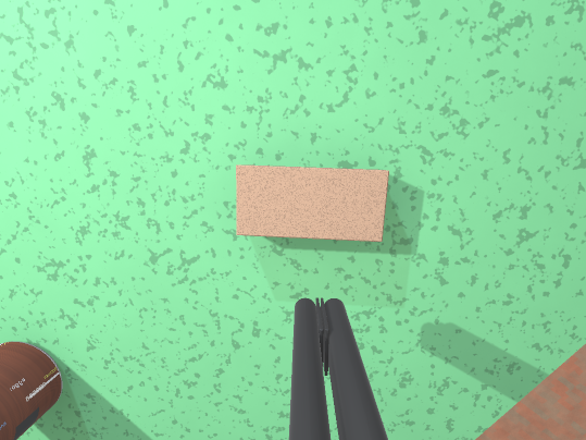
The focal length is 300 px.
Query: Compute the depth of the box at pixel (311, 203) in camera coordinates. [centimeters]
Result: 20.2
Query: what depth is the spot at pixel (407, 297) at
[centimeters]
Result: 24.2
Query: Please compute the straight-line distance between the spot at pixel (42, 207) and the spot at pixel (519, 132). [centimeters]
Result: 36.7
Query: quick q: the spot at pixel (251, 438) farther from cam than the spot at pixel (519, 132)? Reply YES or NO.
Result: YES
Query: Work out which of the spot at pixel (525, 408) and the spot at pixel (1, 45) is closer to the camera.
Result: spot at pixel (1, 45)
